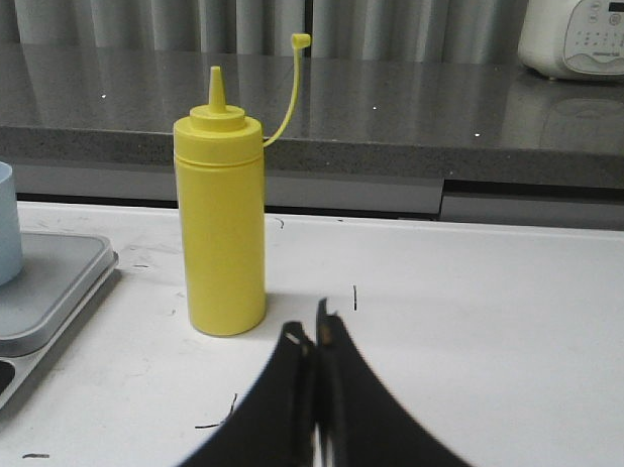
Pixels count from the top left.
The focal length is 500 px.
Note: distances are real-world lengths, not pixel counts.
how far is it the spot at pixel <49, 128> to the spot at pixel <151, 19>
Answer in a sentence.
The actual distance between the spot at pixel <49, 128> and the spot at pixel <151, 19> is close to 0.650 m.
Which has the lower depth value, the spot at pixel <181, 271> or the spot at pixel <365, 343>? Answer in a sentence.
Of the spot at pixel <365, 343> and the spot at pixel <181, 271>, the one nearer the lens is the spot at pixel <365, 343>.
Let me know the depth of the spot at pixel <151, 19>. Answer in a sentence.
The distance from the camera to the spot at pixel <151, 19> is 1.098 m.
depth from camera for the spot at pixel <457, 29>
Tell me briefly.
The depth of the spot at pixel <457, 29> is 1.103 m.
How far back from the spot at pixel <109, 362> is the spot at pixel <49, 128> along the optical axis? Answer in a sentence.
From the camera, the spot at pixel <49, 128> is more distant than the spot at pixel <109, 362> by 0.194 m.
Is the spot at pixel <304, 233> at less than 1 m from the camera? (Y/N)
Y
how far is the spot at pixel <457, 29> from the spot at pixel <304, 233> in real life
Answer in a sentence.
Taking depth into account, the spot at pixel <304, 233> and the spot at pixel <457, 29> are 0.784 m apart.
